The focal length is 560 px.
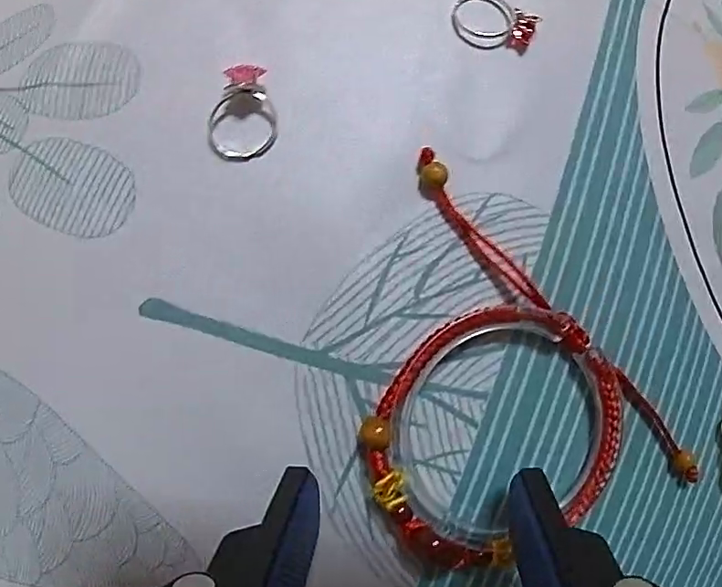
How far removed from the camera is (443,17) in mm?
136

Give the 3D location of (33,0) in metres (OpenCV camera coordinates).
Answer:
(-0.100, -0.090, 0.132)

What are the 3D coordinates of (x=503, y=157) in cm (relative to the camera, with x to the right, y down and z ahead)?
(3.5, -3.4, 13.3)

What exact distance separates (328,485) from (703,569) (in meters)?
0.11

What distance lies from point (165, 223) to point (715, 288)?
0.14 metres

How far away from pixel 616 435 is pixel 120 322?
0.404ft

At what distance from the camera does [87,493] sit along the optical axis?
122mm

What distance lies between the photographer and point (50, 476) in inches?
4.80

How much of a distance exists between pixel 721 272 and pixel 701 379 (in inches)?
1.22

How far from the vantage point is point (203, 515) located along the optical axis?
0.12 m

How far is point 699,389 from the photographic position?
131 mm

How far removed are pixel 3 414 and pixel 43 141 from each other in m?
0.07

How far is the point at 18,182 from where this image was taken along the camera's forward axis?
0.13 m

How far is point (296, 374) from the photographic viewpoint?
0.13 metres

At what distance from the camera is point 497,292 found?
131 mm

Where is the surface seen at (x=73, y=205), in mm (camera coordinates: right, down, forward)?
(-72, -23, 128)

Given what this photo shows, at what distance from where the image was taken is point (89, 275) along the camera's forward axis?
0.415 ft

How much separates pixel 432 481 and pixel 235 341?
0.185 feet
